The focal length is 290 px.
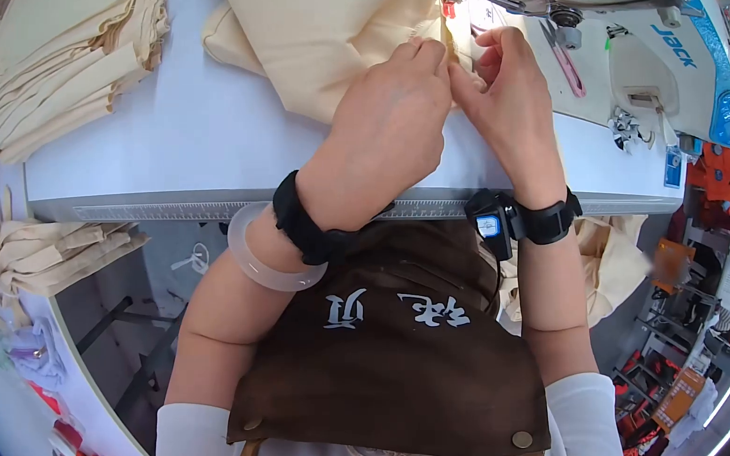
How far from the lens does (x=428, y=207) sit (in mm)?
275

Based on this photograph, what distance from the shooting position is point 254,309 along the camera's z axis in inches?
8.11

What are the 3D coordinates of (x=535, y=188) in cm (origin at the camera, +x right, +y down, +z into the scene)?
(12.9, -2.9, 19.1)

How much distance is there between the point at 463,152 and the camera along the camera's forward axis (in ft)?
0.83

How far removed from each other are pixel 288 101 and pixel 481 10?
8.29 inches

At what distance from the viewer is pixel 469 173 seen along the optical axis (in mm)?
261

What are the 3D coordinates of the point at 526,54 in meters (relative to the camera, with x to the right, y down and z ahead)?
(0.125, -0.134, 0.170)

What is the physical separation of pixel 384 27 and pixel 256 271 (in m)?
0.21

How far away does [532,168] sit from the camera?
0.612 feet

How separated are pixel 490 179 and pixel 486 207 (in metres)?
0.06

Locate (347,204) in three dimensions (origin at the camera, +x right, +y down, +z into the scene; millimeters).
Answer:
(-10, -13, 163)

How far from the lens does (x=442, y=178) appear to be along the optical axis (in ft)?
0.86

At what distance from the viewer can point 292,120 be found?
0.21 metres

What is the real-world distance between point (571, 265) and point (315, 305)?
25.8cm

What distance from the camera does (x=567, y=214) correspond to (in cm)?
19.3

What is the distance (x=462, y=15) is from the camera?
0.691ft
